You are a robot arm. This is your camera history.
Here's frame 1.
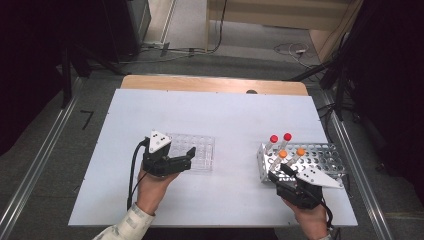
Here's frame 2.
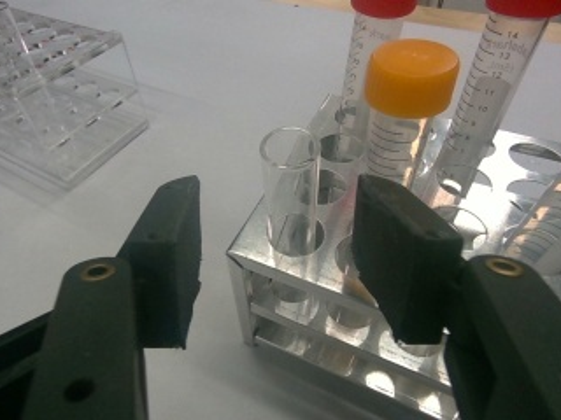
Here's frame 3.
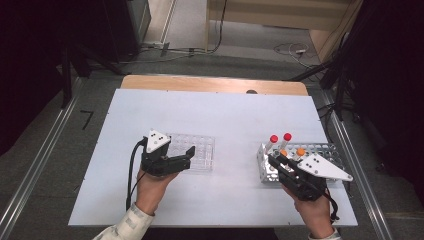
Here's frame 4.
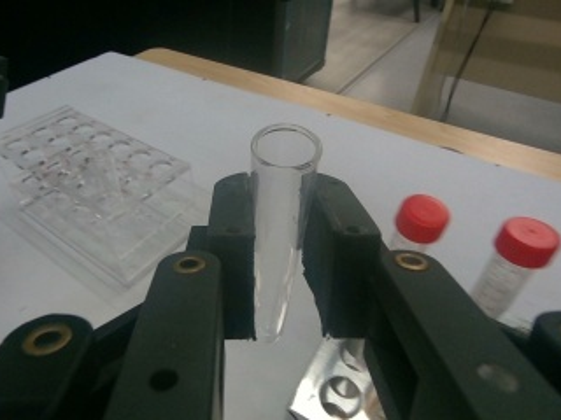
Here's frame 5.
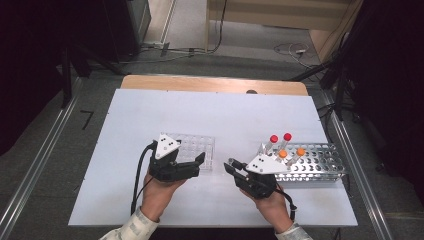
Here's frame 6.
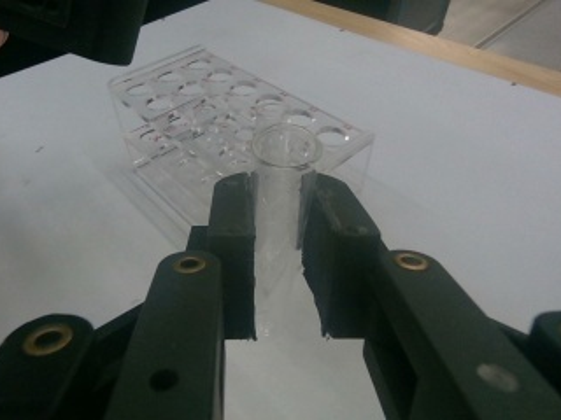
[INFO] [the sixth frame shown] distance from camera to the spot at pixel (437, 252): 0.24 meters.
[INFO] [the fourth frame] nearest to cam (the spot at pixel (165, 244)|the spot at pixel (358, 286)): The spot at pixel (358, 286).
